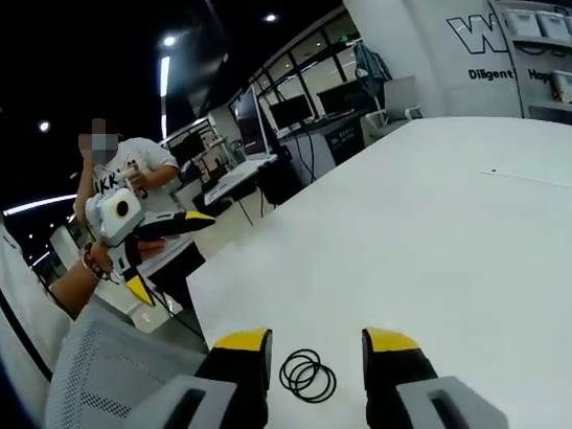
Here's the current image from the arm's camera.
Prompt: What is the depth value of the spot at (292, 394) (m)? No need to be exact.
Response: 0.17 m

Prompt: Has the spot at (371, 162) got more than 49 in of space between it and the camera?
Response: No

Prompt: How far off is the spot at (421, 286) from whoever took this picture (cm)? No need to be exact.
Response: 21 cm

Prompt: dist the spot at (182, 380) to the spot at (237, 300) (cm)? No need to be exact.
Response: 31 cm

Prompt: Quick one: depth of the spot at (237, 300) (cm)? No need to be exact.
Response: 35 cm

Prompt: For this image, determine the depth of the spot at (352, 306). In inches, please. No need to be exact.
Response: 9 in

